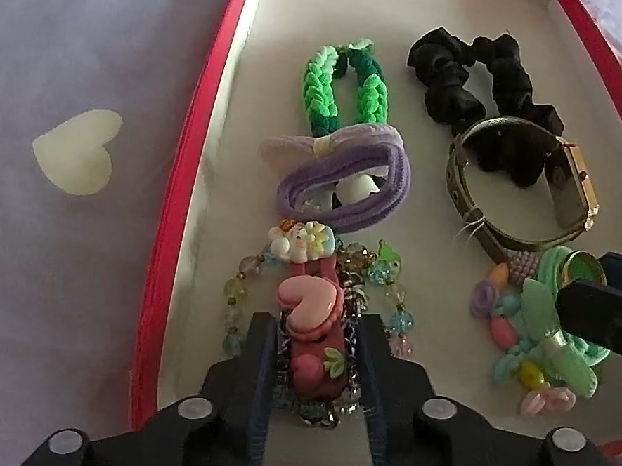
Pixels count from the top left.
(1) Is the frilly purple scrunchie at pixel x=356, y=159 down or up from the black scrunchie at pixel x=442, y=58 as it appears in the image?
Solution: down
(2) I'm curious, is the frilly purple scrunchie at pixel x=356, y=159 wider than 0.01 meters?
Solution: yes
(3) Right or left? Which way must the black scrunchie at pixel x=442, y=58 be moved for it to appear horizontally centred in the photo?
Solution: left
